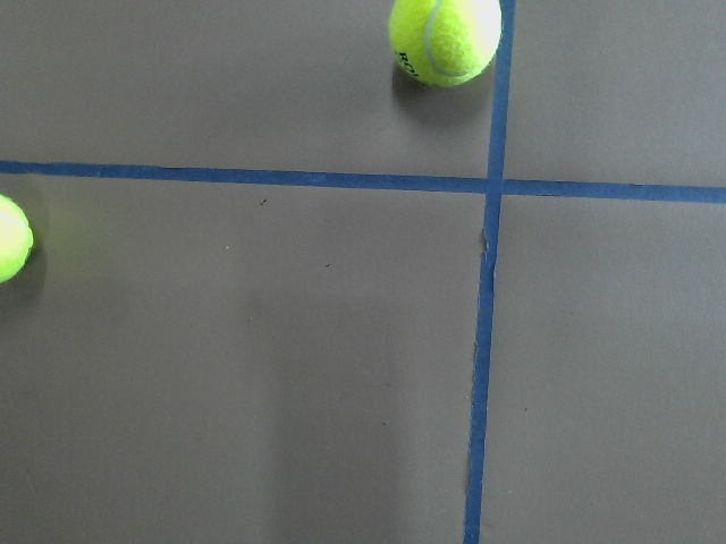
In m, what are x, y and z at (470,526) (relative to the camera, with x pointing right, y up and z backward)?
(0.071, -0.172, -0.350)

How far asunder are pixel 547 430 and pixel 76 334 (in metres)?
0.343

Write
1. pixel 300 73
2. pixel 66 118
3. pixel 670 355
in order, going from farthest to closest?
pixel 66 118 > pixel 300 73 > pixel 670 355

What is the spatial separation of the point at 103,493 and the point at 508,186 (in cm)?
36.6

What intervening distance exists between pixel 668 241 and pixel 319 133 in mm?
242

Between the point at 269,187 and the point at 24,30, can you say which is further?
the point at 24,30

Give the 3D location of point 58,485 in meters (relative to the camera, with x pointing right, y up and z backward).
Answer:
(-0.229, -0.162, -0.392)

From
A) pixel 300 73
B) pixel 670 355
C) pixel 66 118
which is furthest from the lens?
pixel 66 118

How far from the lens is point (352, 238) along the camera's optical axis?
0.364m

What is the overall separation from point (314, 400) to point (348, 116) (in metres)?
0.200

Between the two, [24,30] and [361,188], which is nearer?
[361,188]

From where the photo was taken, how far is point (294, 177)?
1.215ft

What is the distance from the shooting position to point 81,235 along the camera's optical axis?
0.393 metres

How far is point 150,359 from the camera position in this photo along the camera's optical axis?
0.383m

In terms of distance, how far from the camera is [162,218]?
384 millimetres

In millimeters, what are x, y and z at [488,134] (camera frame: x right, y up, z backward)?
(83, 91, -352)

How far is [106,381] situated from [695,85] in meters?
0.453

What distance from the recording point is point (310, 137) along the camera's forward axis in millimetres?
369

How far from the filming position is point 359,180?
1.193 ft

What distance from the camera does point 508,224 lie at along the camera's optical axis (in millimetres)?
349

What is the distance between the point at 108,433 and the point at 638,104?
1.424ft

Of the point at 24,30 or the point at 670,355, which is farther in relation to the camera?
the point at 24,30

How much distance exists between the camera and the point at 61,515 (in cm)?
39.1
